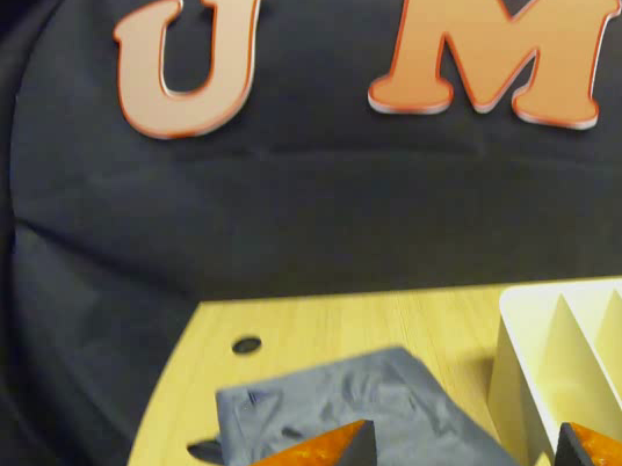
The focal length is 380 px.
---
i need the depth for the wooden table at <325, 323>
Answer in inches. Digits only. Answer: 27
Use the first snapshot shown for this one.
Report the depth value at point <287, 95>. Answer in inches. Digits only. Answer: 21
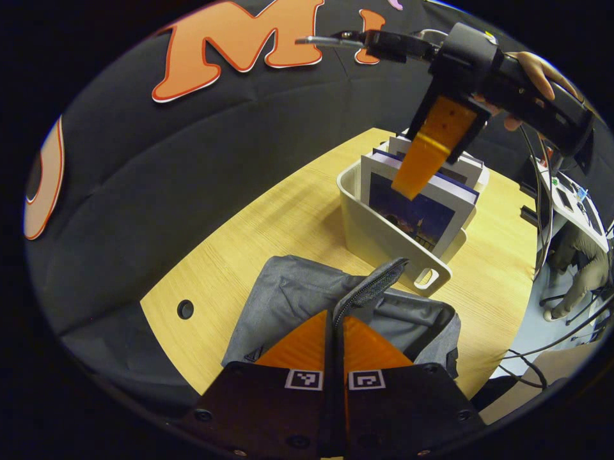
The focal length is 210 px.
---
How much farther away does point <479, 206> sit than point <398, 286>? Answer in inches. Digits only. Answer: 3
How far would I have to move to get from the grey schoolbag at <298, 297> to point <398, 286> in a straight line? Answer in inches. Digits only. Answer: 8
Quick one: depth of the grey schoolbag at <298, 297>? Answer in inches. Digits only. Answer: 14
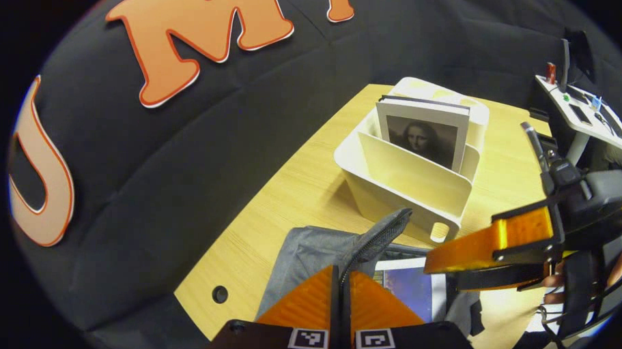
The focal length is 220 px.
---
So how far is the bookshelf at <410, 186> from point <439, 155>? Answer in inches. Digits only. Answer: 4
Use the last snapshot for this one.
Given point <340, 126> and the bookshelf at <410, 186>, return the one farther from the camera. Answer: point <340, 126>
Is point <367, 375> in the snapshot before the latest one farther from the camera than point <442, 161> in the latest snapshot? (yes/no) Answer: no
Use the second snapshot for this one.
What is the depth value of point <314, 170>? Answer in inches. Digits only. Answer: 26
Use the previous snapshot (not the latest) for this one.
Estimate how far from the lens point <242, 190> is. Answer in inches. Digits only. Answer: 21
